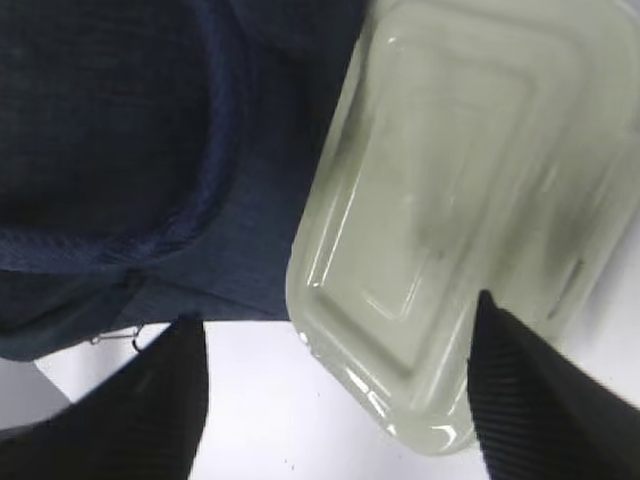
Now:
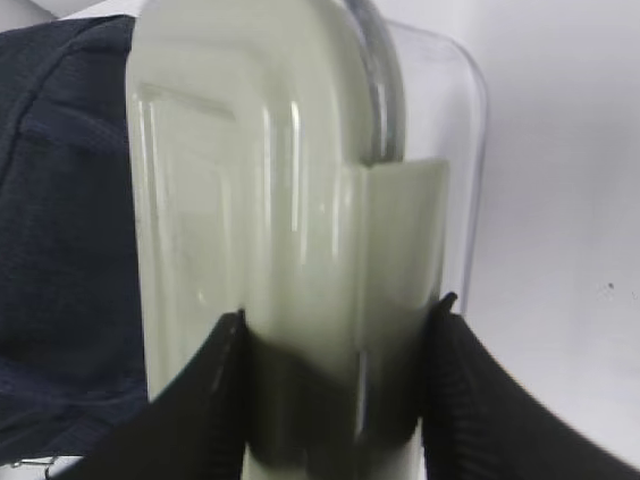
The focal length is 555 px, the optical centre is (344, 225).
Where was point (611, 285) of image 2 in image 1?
out of view
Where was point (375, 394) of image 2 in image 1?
moved
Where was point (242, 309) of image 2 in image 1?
moved
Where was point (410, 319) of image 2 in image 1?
moved
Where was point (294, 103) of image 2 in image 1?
moved
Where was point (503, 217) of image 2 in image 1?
out of view
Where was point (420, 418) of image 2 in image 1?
on the gripper
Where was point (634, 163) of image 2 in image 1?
out of view
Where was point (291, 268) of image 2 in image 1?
moved
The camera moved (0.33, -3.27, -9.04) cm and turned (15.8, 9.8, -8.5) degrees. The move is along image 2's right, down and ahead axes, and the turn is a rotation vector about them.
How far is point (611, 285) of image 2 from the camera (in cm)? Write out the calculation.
Match in image 1: out of view, so can't triangulate
Depth by eye ≈ 25.4 cm
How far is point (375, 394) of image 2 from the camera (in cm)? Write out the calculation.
Match in image 1: it moved, so can't triangulate
Depth by eye ≈ 9.8 cm
